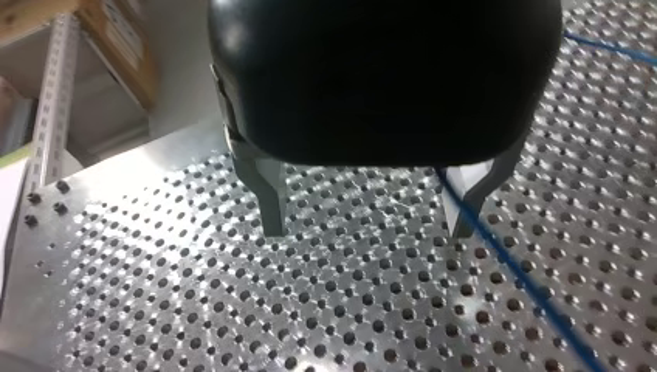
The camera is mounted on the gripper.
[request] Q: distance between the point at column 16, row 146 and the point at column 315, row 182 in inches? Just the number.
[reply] 49.1
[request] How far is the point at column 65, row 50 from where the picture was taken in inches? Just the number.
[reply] 46.3
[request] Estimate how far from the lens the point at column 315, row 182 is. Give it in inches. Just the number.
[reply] 15.1
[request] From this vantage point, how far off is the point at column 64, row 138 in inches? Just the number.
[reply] 39.3
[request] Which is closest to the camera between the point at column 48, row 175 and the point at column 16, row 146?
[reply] point at column 48, row 175
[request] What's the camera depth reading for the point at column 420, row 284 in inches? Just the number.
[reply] 12.1
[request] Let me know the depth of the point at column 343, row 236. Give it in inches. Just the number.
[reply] 13.6
